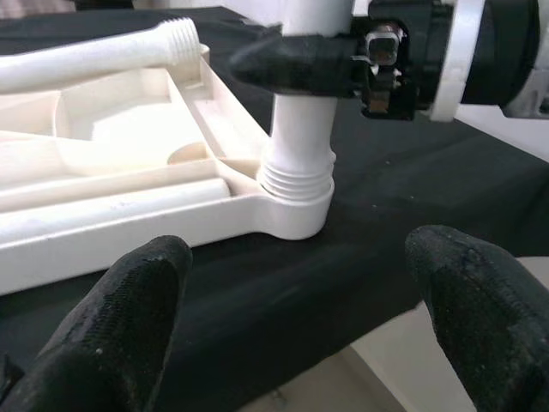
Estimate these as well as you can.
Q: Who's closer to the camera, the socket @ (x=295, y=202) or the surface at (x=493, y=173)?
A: The socket @ (x=295, y=202)
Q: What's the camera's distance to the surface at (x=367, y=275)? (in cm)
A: 23.2 centimeters
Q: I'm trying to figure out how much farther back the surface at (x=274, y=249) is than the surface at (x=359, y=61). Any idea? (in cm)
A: 8.3 centimeters
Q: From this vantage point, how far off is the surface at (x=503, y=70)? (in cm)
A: 14.5 centimeters
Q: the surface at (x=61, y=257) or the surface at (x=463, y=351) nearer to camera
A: The surface at (x=463, y=351)
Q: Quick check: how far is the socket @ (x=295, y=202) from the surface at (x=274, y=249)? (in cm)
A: 3.6 centimeters
